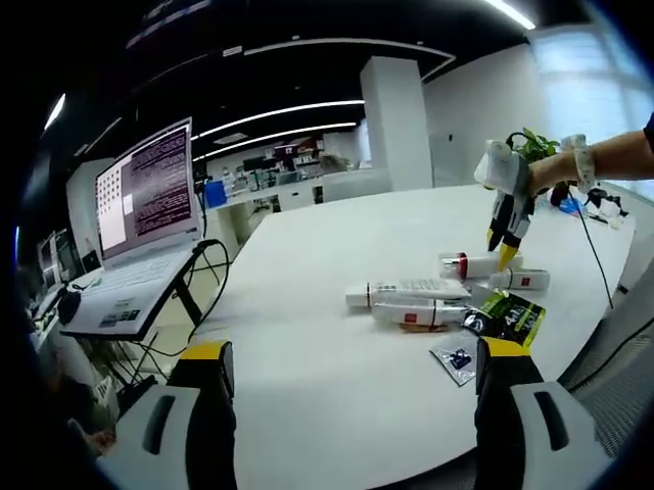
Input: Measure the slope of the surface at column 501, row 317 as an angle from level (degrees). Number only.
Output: 3
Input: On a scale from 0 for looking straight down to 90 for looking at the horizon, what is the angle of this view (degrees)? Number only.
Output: 69
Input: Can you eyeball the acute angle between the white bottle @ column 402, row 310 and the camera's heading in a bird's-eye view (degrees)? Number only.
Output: 64
